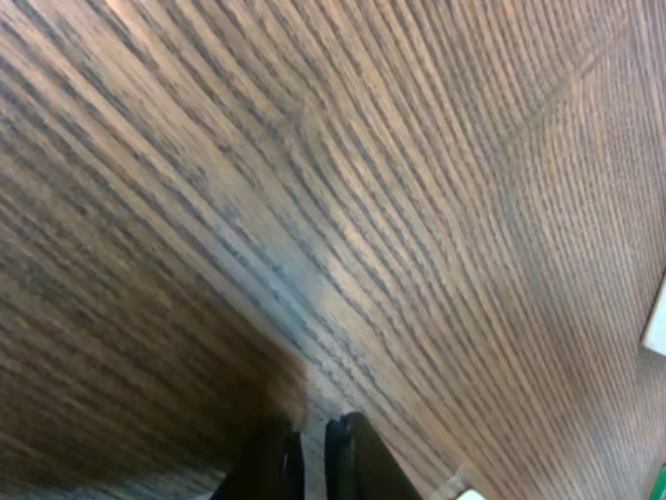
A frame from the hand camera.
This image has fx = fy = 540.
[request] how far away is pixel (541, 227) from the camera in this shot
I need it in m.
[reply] 0.123
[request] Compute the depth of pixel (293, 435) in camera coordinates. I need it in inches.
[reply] 3.7
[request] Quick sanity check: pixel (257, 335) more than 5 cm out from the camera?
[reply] Yes
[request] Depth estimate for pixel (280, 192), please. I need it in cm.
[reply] 8.1
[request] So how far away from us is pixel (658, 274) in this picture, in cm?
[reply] 16.8
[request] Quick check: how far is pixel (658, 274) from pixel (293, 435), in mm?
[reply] 132
